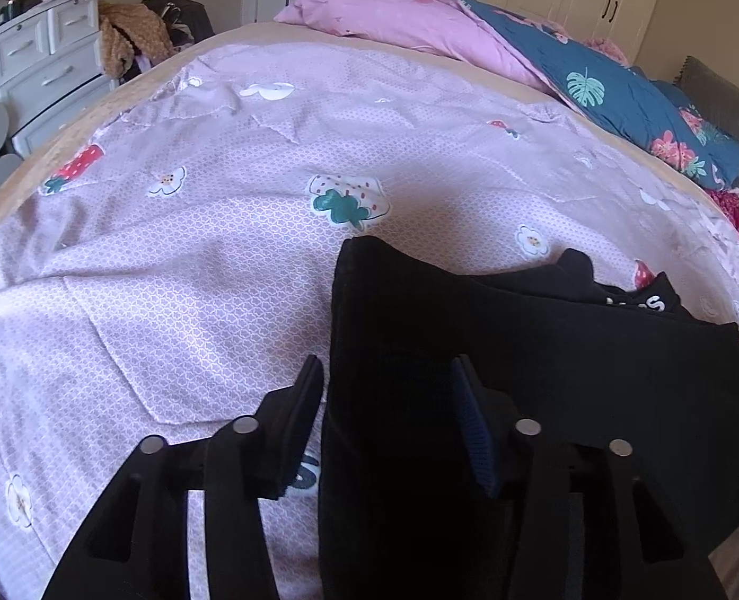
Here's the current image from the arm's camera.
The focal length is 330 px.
Please tell me the depth of the surface at [617, 112] as seen from the camera.
Looking through the camera, the surface at [617, 112] is about 58.2 centimeters away.
So how far away from us is the surface at [630, 429] in this picture?
The camera sees the surface at [630, 429] at a depth of 13.0 centimeters.
Give me the range from the camera to the surface at [597, 113].
Measured from the camera, the surface at [597, 113] is 60.8 centimeters away.
How far into the scene is the surface at [309, 223], counting from the camera?
Judging by eye, the surface at [309, 223] is 18.9 centimeters from the camera.
